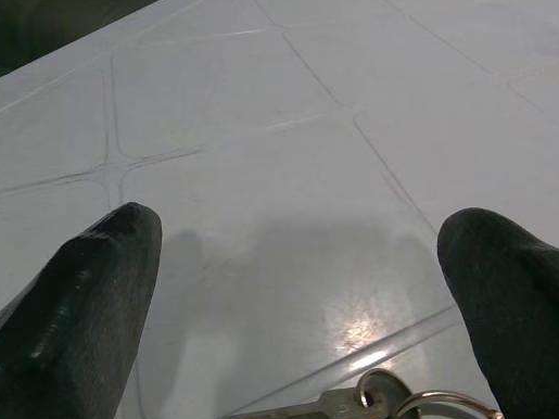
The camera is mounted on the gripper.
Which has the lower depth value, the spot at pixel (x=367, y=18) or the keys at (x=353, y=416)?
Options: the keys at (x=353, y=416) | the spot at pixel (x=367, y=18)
the keys at (x=353, y=416)
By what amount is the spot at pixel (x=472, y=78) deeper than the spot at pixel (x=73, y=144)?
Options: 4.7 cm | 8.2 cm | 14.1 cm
8.2 cm
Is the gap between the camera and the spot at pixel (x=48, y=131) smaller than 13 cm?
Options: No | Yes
No
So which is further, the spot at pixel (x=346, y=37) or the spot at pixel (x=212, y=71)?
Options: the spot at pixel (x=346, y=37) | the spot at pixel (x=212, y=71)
the spot at pixel (x=346, y=37)
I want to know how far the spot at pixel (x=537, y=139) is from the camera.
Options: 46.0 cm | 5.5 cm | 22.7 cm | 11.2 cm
22.7 cm
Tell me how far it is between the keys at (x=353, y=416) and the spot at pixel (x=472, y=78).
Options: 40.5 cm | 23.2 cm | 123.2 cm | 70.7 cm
23.2 cm
